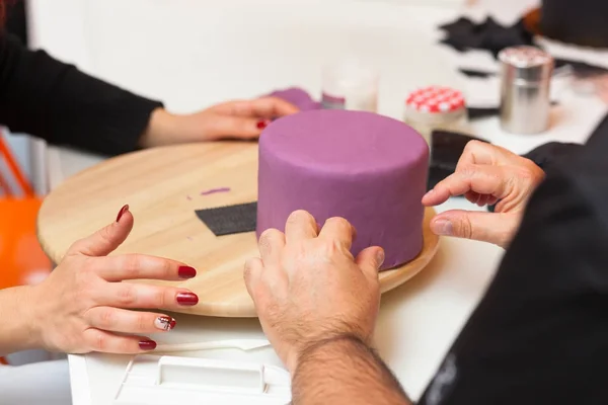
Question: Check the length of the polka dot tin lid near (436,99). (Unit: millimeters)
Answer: 67 millimeters.

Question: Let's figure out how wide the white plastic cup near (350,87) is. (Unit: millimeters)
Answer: 63 millimeters.

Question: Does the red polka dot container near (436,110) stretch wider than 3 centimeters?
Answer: Yes.

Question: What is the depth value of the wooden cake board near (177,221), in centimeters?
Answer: 124.1 centimeters.

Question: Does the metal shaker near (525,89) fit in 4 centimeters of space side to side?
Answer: No.

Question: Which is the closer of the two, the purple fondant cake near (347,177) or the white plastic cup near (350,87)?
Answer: The purple fondant cake.

